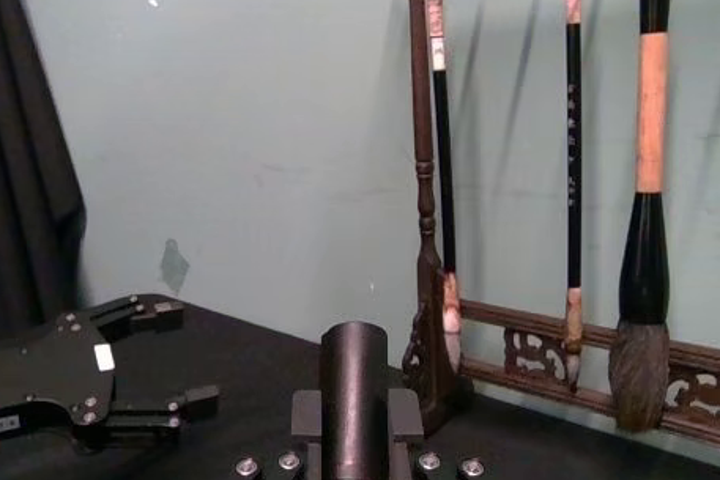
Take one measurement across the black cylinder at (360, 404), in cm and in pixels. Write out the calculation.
Physical size ~ 1.6 cm
Edge pixels: (322, 405), (387, 404)
Size in the image = sqrt((387 - 322)**2 + (405 - 404)**2) = 65 px
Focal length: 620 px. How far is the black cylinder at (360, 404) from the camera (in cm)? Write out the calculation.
Depth = focal length * physical size / size in the image = 620 * 1.6 / 65 = 15.3 cm
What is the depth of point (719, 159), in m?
0.36
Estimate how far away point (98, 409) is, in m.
0.31
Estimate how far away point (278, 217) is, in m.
0.64
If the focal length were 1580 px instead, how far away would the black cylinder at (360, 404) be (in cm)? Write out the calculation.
Depth = focal length * physical size / size in the image = 1580 * 1.6 / 65 = 38.9 cm
